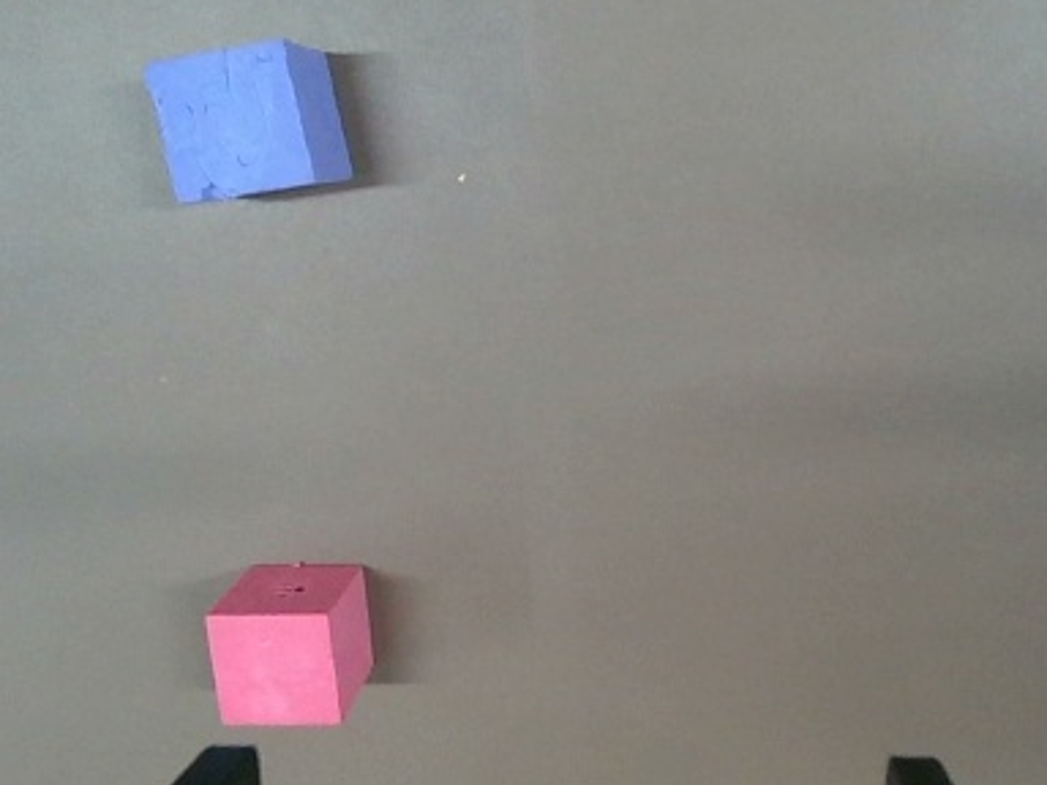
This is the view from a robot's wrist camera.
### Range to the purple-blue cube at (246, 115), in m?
0.442 m.

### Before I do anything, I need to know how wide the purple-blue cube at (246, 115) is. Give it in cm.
7.5 cm.

